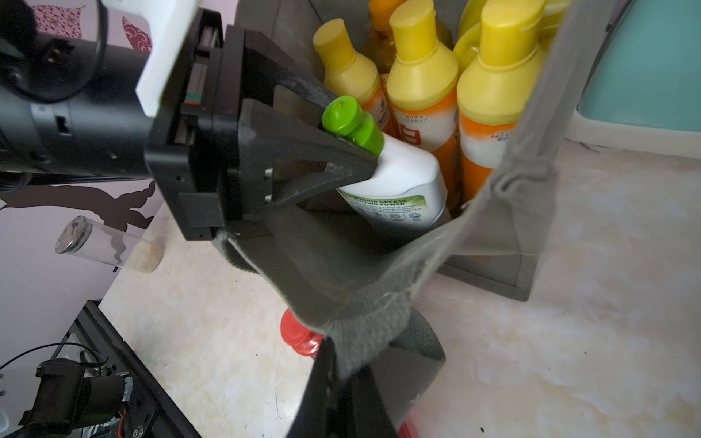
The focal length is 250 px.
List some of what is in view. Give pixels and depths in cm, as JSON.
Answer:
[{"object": "white green-capped bottle", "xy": [398, 179], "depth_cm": 16.3}]

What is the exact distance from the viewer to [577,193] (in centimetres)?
28.5

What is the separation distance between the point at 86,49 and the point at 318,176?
115mm

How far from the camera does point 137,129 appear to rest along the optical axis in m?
0.108

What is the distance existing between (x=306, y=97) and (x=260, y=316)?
0.347 metres

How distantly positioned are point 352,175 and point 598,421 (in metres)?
0.293

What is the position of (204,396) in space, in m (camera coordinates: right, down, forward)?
(-0.210, 0.264, 0.375)

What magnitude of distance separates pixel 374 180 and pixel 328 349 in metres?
0.107

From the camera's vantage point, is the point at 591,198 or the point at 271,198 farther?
the point at 591,198

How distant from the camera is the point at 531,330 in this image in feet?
0.830

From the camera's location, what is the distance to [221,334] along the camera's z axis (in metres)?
0.409

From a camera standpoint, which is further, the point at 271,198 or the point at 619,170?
the point at 619,170

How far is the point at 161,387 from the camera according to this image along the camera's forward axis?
41.2 centimetres

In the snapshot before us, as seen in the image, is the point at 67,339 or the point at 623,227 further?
the point at 67,339

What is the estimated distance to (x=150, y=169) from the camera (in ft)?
0.295

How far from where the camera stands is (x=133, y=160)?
11.5cm

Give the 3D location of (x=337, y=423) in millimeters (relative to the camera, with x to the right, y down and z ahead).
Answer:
(-1, 52, 64)

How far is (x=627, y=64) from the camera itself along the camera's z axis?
0.225 metres
